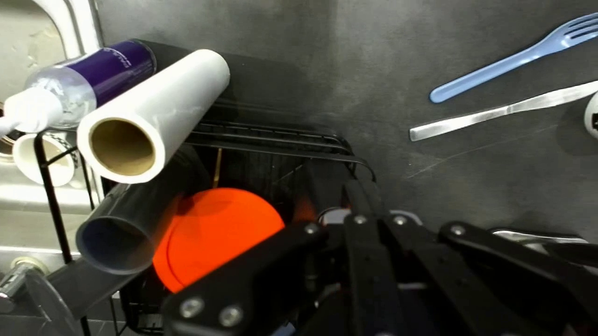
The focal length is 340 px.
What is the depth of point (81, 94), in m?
0.261
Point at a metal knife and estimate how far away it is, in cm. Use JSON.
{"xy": [559, 97], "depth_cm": 39.5}
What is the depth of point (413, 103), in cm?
40.3
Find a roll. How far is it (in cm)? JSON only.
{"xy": [152, 133], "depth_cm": 20.3}
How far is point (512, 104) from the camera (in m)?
0.401
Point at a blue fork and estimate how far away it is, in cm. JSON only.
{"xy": [578, 31], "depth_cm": 35.8}
